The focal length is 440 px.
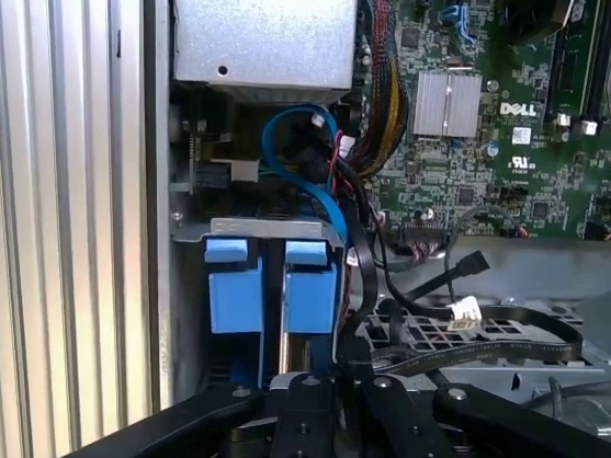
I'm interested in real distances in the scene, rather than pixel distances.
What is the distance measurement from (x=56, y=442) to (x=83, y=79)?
11.48 inches

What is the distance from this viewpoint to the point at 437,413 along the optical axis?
0.10 m

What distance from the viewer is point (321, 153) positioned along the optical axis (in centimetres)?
23.0

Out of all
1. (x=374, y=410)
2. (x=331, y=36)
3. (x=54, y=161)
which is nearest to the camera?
(x=374, y=410)

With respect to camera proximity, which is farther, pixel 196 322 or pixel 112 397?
pixel 112 397

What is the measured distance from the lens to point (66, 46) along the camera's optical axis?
0.968 ft

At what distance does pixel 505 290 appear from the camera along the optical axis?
34.4 cm

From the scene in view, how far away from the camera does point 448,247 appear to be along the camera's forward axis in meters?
0.31

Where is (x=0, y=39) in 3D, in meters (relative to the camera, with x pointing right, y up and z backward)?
(-0.210, 0.130, -0.291)

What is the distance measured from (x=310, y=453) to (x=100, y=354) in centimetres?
31.4

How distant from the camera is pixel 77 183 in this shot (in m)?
0.31

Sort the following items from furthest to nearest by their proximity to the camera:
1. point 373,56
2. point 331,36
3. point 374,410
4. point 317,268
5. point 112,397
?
1. point 112,397
2. point 373,56
3. point 317,268
4. point 331,36
5. point 374,410

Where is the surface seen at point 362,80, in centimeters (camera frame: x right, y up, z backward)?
(3.7, 9.7, -28.2)

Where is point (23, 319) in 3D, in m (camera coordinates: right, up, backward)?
(-0.219, -0.070, -0.333)

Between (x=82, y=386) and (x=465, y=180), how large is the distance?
1.108ft

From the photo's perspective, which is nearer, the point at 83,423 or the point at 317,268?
the point at 317,268

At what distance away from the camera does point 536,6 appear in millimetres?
232

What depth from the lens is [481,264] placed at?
293mm

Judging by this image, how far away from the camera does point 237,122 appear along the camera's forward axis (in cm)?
22.4

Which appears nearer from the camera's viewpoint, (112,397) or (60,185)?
(60,185)

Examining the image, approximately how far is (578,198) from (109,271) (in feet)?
1.17

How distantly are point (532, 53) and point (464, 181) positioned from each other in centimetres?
9.7

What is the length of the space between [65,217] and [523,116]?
340mm
